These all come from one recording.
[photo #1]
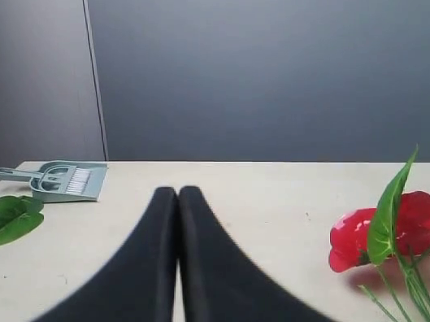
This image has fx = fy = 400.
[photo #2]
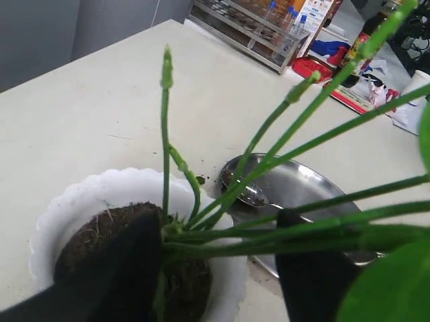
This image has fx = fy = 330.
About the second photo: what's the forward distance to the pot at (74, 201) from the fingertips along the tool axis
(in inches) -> Around 3.1 in to go.
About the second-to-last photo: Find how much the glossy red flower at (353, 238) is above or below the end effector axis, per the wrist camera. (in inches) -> Approximately 7.0 in down.
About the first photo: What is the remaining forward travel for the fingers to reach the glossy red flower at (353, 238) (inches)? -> The glossy red flower at (353, 238): 8.5 in.
